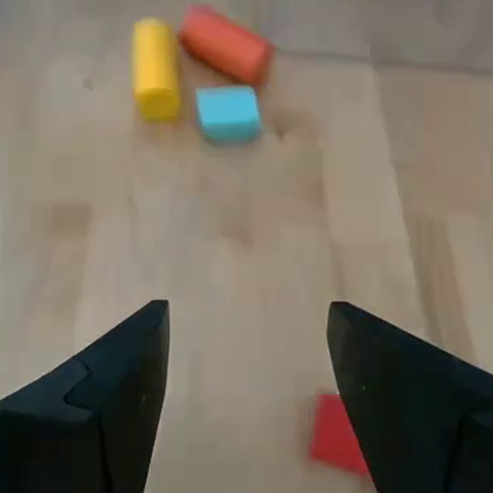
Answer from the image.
Q1. Does the small red block located at (332, 437) need to move down or up in the image so that it reaches the light blue cube located at (228, 112)? Return JSON.
A1. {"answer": "up"}

Q2. Is it left or right that the yellow cylinder needs to move in order to be horizontally centred in the image? Return JSON.
A2. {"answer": "right"}

Q3. To bring the small red block located at (332, 437) into line with the stationary gripper, toward which side of the picture should it be moved? Return JSON.
A3. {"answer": "left"}

